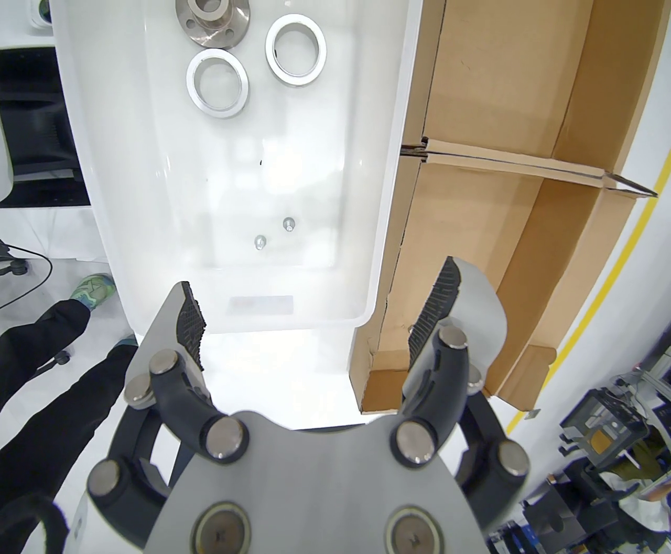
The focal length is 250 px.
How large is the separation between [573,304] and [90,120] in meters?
0.703

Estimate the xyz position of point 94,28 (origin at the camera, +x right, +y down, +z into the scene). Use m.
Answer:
(-0.147, -0.154, 0.144)

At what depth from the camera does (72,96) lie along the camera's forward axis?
13.0 centimetres

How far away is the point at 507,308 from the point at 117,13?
51.5 cm

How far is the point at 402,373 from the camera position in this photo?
39.7cm

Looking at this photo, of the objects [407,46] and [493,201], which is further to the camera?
[493,201]

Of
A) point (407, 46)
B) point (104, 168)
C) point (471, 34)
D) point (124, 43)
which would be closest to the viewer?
point (407, 46)

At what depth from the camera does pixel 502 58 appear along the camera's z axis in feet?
0.742

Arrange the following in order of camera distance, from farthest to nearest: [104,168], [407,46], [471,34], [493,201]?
1. [493,201]
2. [471,34]
3. [104,168]
4. [407,46]

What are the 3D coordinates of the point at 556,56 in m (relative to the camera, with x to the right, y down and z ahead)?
(0.242, -0.219, 0.230)

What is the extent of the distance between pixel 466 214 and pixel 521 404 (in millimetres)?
311

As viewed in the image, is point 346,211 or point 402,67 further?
point 346,211

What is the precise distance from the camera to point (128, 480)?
0.060 meters

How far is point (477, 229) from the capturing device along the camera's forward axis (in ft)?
1.015

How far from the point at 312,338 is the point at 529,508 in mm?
4927

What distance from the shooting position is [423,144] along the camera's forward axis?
19.5 centimetres

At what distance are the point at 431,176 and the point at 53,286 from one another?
131.7cm

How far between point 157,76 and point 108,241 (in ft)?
0.477

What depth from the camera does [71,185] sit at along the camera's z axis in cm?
49.9

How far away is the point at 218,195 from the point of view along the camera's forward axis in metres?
0.250

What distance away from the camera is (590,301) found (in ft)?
4.802

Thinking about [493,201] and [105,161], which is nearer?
[105,161]

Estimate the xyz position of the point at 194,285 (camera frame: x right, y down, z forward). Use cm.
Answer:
(-14.8, 1.9, 28.8)
